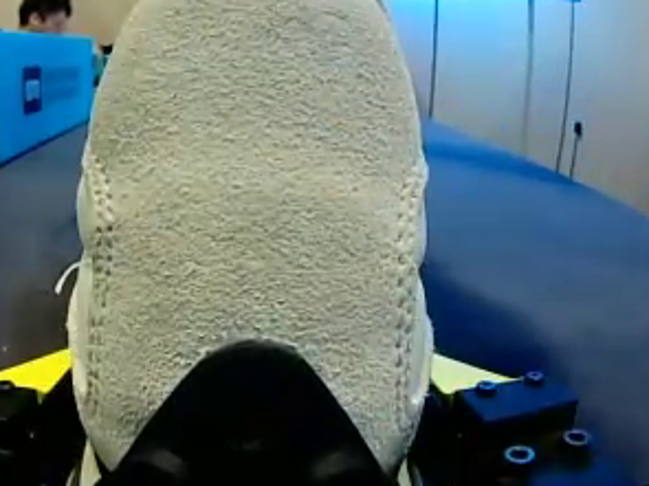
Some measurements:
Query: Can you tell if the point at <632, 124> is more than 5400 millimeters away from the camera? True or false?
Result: false
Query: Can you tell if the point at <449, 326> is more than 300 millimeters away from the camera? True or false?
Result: false
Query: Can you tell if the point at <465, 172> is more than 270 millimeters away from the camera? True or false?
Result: true
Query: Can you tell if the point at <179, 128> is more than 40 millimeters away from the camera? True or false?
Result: true
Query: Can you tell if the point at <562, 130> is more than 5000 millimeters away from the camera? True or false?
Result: false
